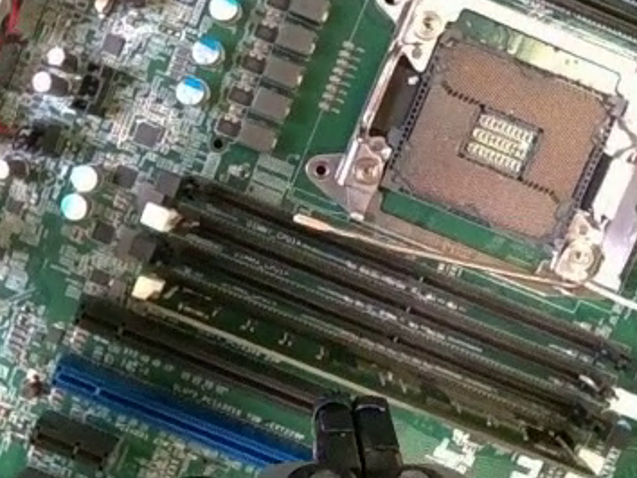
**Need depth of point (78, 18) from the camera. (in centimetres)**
21.1 centimetres from the camera.

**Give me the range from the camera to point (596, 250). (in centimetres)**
21.6 centimetres from the camera.

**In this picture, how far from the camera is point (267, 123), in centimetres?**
That's 21.4 centimetres.

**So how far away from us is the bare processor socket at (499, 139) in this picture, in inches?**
It's 8.5 inches away.

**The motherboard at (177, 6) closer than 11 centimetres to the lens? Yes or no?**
no

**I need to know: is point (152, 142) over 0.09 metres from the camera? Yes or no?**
yes

